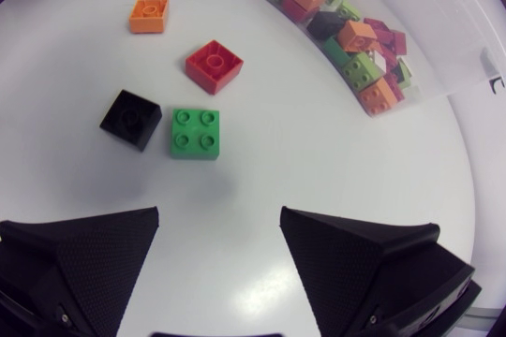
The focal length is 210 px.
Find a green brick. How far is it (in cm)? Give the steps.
Pixel: (195, 132)
Edge pixels: (194, 109), (194, 158)
Apparent size = 158 − 109 = 49 px
True size ≈ 3.3 cm
Depth = focal length × true size ÷ apparent size = 210 × 3.3 ÷ 49 = 14.1 cm
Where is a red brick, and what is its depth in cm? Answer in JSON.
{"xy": [214, 65], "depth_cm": 15.8}
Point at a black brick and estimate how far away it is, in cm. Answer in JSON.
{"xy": [129, 119], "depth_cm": 13.1}
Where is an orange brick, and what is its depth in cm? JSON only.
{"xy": [147, 14], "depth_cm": 15.2}
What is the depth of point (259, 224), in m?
0.150
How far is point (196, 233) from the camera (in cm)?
14.2
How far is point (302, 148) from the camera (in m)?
0.169
